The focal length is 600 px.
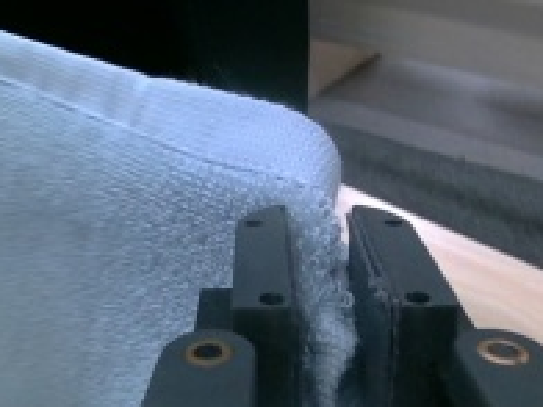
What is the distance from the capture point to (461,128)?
5.706ft

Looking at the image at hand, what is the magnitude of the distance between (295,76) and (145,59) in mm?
393

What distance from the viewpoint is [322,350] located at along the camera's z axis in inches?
3.53

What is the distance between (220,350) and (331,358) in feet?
0.083

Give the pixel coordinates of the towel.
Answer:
[37,250]

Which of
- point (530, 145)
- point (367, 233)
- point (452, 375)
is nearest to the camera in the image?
point (452, 375)

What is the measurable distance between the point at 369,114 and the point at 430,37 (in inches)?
15.62

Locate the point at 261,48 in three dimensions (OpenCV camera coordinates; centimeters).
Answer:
(-2.3, -35.6, 139.5)

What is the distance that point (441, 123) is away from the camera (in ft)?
5.854

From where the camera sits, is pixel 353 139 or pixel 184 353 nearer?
pixel 184 353

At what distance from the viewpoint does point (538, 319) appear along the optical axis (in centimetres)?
39.5

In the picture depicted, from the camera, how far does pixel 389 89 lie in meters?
1.999

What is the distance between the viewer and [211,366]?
0.065 metres

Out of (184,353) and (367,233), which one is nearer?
(184,353)

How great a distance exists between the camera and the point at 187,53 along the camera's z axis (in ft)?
4.301

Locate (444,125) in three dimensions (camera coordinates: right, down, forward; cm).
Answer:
(50.5, -22.6, 177.3)

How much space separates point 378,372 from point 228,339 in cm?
2.3

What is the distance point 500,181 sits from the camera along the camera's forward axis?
1.580 m
